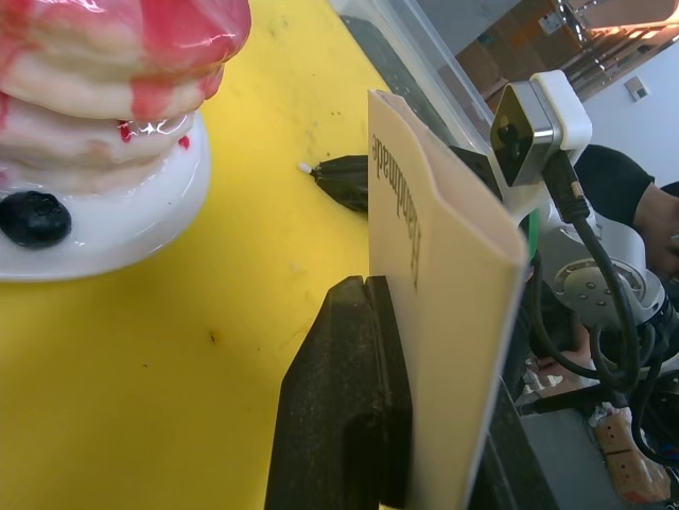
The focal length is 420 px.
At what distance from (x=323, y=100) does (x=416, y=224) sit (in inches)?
9.86

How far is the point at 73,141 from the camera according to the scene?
94 mm

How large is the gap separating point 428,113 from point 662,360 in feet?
0.991

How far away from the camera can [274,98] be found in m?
0.245

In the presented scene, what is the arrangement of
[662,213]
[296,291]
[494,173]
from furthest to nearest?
1. [662,213]
2. [494,173]
3. [296,291]

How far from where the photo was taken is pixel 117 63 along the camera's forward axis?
80mm

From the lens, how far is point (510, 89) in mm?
200

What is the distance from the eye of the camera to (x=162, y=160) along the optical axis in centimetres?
13.1

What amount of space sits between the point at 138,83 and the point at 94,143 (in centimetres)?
2.0

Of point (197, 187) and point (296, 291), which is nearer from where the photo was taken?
point (197, 187)

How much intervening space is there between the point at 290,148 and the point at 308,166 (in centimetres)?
1.5

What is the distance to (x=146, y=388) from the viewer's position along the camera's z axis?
11.3 cm

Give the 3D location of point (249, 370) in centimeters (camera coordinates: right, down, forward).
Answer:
(-3.1, 3.8, 13.9)

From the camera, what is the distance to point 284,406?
0.198ft

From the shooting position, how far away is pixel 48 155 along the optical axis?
9.3cm

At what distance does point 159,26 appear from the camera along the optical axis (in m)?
0.083

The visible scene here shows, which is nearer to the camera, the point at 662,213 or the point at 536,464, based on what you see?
the point at 536,464

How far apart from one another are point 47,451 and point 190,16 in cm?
10.2

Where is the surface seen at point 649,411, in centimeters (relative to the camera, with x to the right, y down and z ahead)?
(21.6, 11.0, 29.2)

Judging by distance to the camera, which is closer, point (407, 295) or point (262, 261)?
point (407, 295)

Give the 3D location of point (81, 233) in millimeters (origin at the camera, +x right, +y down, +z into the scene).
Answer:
(-66, -5, 105)

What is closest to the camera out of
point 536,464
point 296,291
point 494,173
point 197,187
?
point 536,464

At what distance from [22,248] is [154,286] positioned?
39 mm
